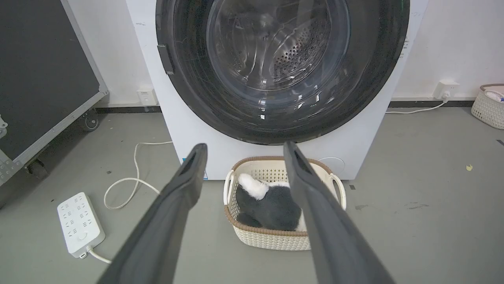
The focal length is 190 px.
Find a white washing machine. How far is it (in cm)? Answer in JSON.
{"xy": [275, 71], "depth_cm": 48.3}
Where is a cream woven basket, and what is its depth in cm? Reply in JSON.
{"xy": [265, 168], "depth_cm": 62.6}
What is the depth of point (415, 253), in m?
0.51
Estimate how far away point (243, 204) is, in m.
0.58
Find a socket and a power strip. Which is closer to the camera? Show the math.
Socket: pixel (447, 88), depth ≈ 96.8 cm
Power strip: pixel (83, 231), depth ≈ 58.2 cm
Depths: 58.2 < 96.8
Answer: power strip
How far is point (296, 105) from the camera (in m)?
0.49
